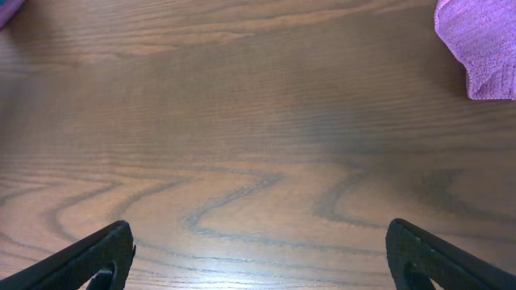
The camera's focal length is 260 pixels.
| TCP vertical move in camera frame for the purple cloth @ <476, 22> | Up |
| required lateral move for the purple cloth @ <476, 22> | Right |
